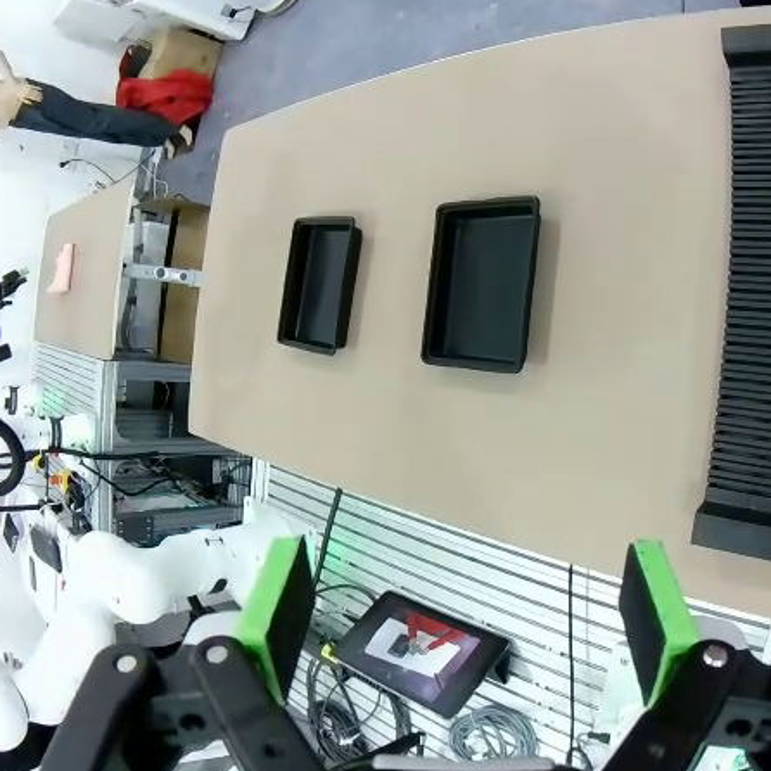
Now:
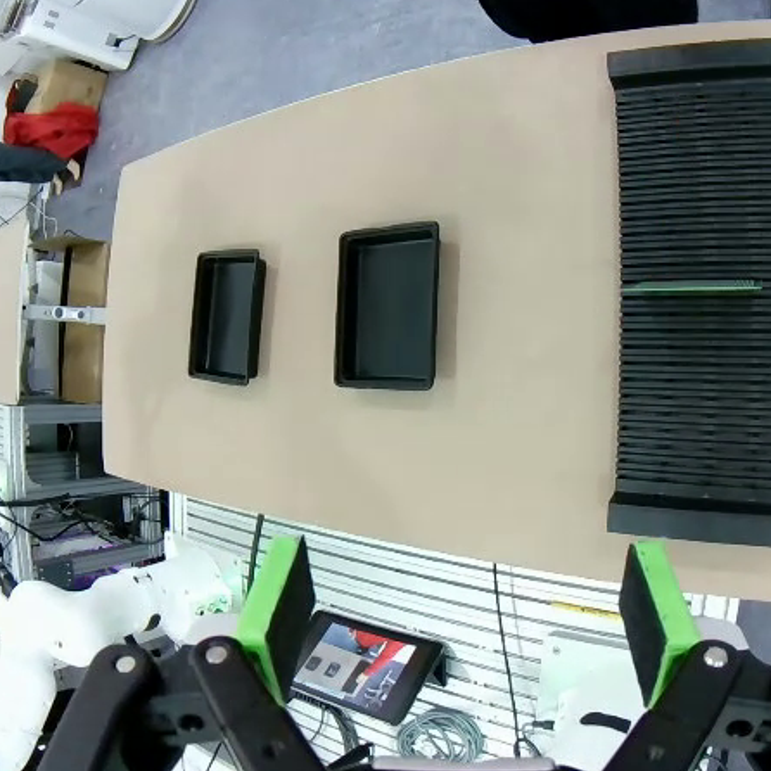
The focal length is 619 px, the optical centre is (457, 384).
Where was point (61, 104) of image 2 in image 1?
[174, 71]
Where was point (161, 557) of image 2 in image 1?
[239, 521]
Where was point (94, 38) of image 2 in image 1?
[209, 8]
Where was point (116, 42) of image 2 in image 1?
[232, 12]
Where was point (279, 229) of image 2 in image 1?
[377, 198]
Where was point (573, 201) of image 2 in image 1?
[681, 184]
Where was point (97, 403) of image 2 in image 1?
[189, 365]
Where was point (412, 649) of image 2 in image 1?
[476, 641]
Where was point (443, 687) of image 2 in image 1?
[503, 684]
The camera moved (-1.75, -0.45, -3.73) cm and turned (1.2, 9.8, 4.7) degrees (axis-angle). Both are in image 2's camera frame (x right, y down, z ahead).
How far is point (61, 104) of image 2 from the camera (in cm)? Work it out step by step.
Same point in image 1: (174, 71)
Lens distortion: too large to triangulate
Depth by eye ≈ 245.0 cm
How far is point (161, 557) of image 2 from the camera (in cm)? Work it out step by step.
Same point in image 1: (239, 521)
Lens distortion: too large to triangulate
Depth by eye ≈ 228.3 cm
